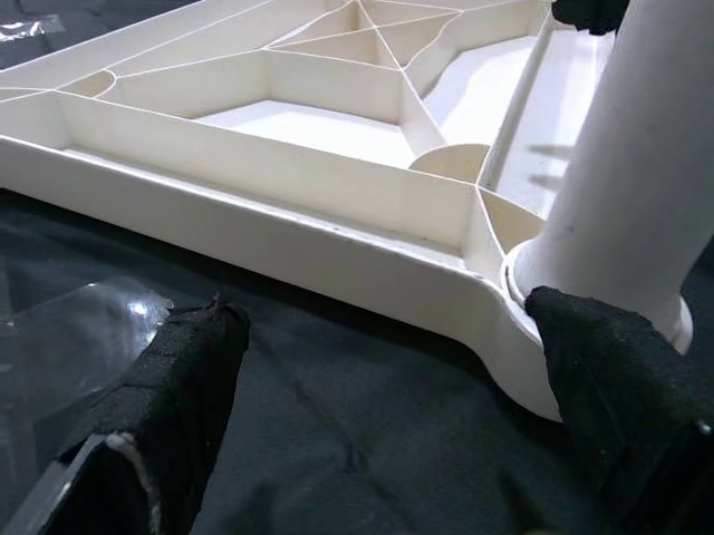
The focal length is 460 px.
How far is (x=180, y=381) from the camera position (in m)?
0.07

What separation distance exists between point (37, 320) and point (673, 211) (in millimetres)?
221

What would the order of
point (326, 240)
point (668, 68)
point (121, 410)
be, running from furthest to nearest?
point (326, 240) → point (668, 68) → point (121, 410)

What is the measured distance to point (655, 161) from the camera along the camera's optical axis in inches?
3.92

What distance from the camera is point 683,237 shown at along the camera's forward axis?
109mm

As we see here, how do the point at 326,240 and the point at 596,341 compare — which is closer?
the point at 596,341

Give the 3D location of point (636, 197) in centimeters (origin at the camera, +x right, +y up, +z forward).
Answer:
(6.5, 1.7, 10.6)

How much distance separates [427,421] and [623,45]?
120 millimetres

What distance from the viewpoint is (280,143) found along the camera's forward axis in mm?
210

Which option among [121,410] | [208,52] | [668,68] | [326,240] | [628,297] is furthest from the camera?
[208,52]

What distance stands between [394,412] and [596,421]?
0.09 metres

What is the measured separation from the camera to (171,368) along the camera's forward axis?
0.224 ft

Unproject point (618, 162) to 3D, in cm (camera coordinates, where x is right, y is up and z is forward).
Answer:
(6.0, 2.5, 10.5)

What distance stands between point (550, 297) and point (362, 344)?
0.304 feet

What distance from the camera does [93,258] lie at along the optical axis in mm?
210

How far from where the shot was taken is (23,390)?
16.2cm

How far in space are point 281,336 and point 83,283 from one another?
0.10 meters

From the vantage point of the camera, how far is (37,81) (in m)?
0.26

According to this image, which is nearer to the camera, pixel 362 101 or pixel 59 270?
pixel 59 270

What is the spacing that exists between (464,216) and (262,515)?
5.35 inches

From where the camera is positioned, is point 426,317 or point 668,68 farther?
point 426,317

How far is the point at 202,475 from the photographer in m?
0.07

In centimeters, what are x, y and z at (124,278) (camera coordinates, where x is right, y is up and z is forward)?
(-10.5, -0.4, 20.1)
